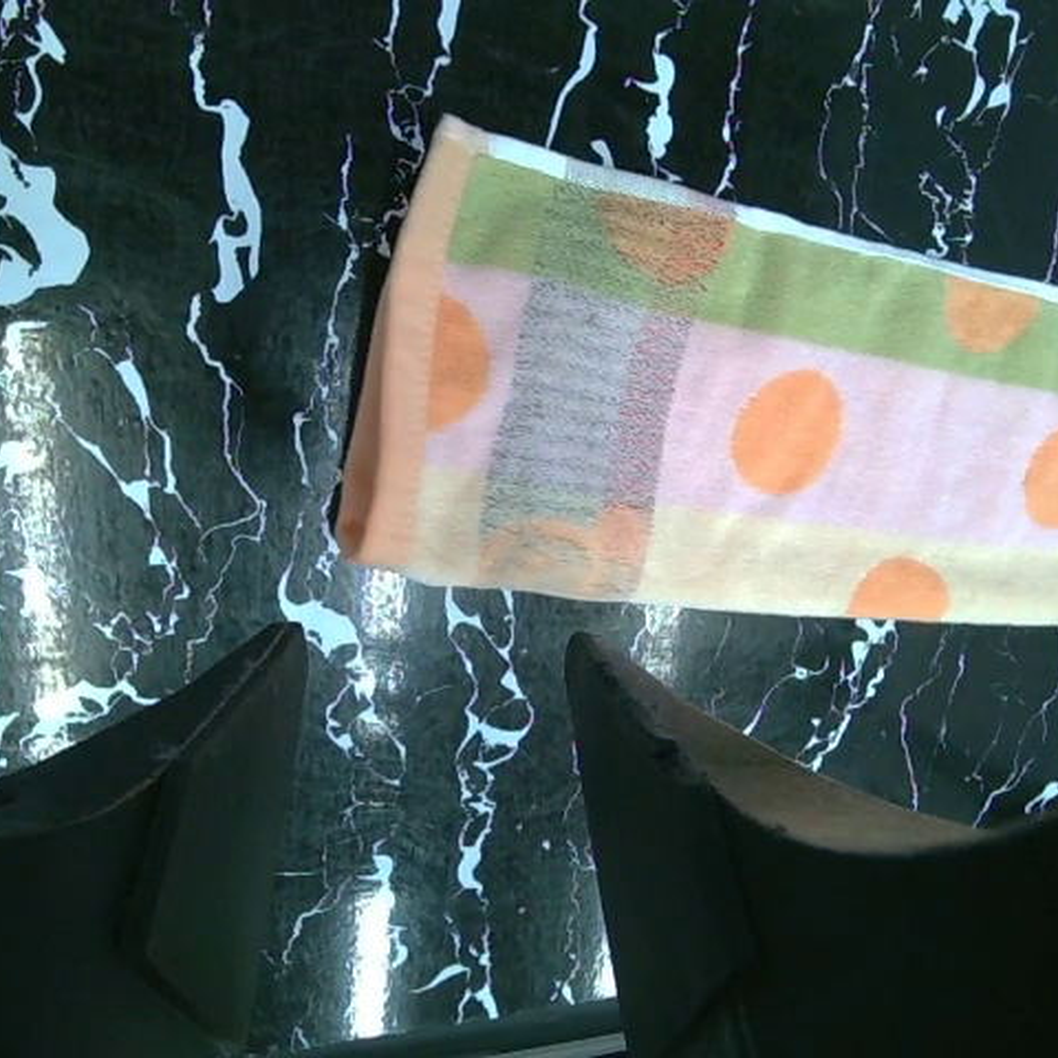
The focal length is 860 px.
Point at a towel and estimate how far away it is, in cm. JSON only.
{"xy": [651, 391], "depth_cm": 26.7}
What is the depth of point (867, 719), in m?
0.35
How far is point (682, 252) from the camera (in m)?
0.26
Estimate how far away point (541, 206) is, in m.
0.24
